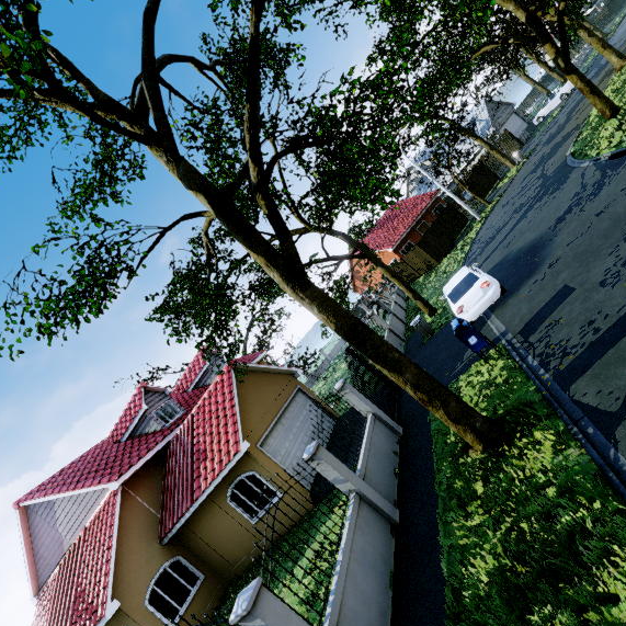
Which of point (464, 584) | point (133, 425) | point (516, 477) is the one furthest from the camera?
point (133, 425)

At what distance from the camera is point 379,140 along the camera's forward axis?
806cm

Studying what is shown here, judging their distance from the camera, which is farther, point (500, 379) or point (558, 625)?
point (500, 379)

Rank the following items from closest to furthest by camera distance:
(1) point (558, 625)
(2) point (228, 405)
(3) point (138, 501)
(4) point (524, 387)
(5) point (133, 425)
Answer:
1. (1) point (558, 625)
2. (4) point (524, 387)
3. (2) point (228, 405)
4. (3) point (138, 501)
5. (5) point (133, 425)

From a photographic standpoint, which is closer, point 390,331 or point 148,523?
point 148,523

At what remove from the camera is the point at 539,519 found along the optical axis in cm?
471

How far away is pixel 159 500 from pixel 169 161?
1450 cm

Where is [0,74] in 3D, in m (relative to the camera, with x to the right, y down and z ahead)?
(-5.11, -3.90, 6.01)

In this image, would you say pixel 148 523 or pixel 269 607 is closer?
pixel 269 607

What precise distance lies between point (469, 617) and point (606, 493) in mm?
2414

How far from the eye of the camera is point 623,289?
266 inches

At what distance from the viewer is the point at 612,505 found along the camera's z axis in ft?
13.1

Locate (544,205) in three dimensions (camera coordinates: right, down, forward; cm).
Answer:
(1028, -475, 1544)

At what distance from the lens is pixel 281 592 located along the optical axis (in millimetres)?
9586

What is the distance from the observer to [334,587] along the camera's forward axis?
5517 mm

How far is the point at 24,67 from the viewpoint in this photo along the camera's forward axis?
202 inches

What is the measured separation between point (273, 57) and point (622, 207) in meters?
14.2

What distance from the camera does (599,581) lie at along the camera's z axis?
3.44 m

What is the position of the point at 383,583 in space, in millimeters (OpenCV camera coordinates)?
(1260, 4855, 6101)

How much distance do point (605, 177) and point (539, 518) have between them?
12.3 meters

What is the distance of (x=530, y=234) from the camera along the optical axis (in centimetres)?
1427

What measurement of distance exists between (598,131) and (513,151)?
915 inches

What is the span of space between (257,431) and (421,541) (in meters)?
8.15
